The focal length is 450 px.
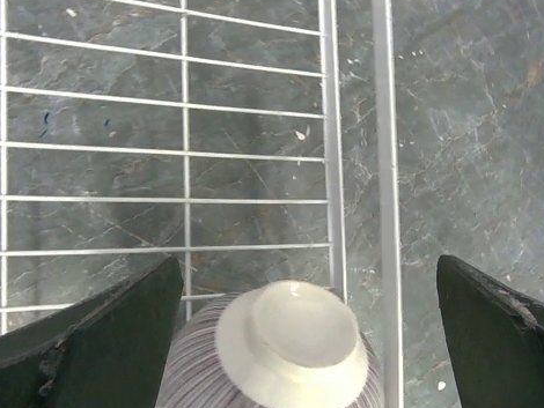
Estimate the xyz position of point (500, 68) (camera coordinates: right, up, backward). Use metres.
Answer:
(0.204, 0.121, -0.385)

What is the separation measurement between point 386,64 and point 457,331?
0.471ft

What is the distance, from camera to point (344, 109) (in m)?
0.332

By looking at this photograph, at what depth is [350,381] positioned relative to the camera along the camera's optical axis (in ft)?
0.598

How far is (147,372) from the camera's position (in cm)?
12.1

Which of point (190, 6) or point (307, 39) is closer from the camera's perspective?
point (190, 6)

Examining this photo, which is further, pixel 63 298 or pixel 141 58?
pixel 141 58

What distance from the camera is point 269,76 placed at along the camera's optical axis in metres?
0.315

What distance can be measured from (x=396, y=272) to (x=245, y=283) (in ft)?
0.390

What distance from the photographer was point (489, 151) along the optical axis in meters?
0.375

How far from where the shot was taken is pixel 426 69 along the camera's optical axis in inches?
14.12

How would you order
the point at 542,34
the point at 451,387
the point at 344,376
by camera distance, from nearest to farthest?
the point at 344,376 < the point at 451,387 < the point at 542,34

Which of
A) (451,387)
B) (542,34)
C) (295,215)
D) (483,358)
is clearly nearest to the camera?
(483,358)

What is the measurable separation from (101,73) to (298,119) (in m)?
0.128

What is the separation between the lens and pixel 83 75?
0.277 m

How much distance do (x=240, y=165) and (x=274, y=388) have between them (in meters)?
0.165

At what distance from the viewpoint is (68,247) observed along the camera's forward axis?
0.269 metres

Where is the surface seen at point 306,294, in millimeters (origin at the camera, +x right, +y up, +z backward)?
(16, -41, -203)

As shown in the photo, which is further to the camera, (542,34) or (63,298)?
(542,34)

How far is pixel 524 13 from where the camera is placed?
0.400m

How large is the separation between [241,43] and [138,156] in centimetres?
10.4

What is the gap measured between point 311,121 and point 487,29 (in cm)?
19.8

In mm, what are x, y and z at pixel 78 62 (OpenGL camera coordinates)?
(-114, 83, -277)
